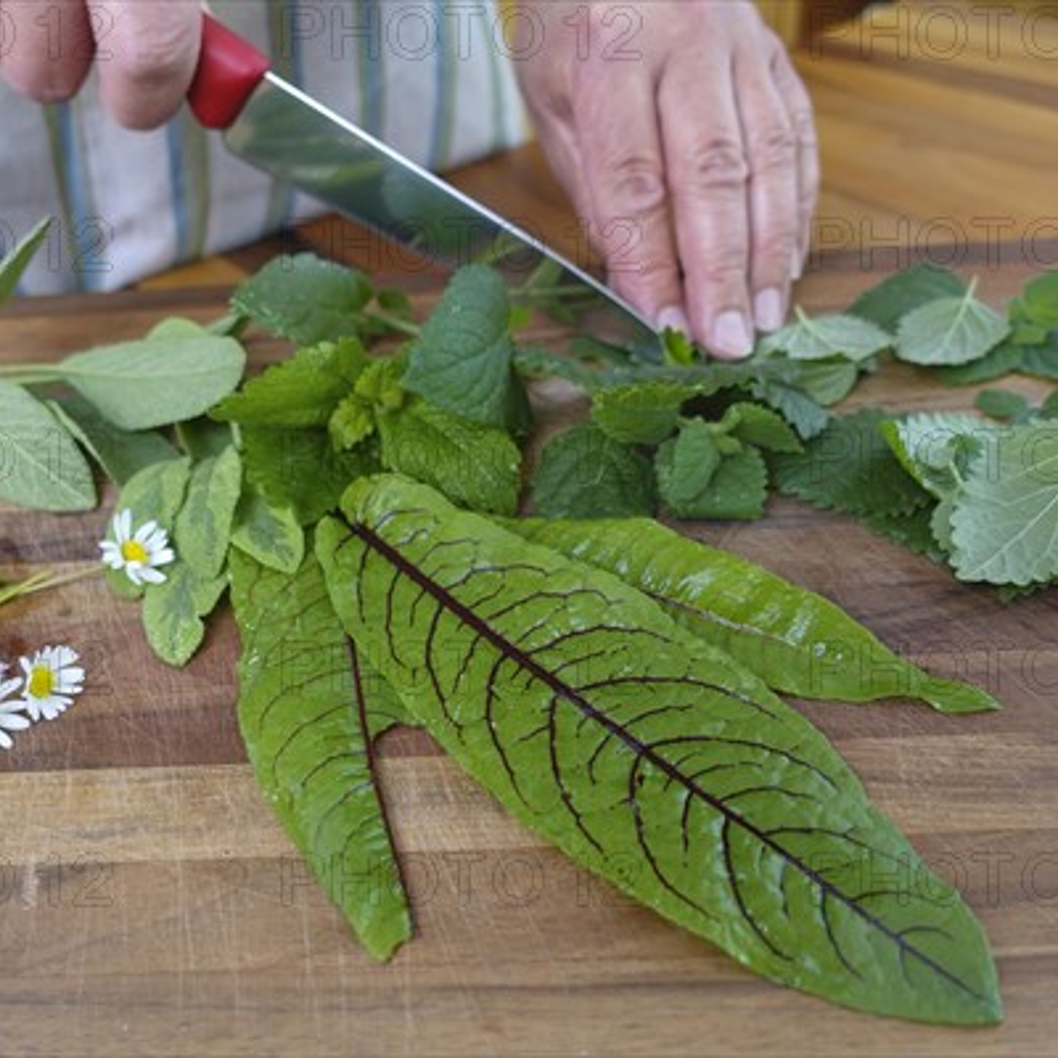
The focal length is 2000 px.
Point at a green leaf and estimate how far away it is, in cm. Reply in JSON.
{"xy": [649, 755], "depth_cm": 35.4}
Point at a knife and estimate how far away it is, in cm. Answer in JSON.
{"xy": [363, 173], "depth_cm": 47.0}
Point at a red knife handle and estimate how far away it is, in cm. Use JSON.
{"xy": [223, 75], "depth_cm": 45.1}
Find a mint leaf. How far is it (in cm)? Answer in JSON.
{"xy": [1051, 503], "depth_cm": 40.0}
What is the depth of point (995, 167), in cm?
59.0
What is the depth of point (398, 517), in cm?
40.0
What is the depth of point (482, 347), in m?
0.422
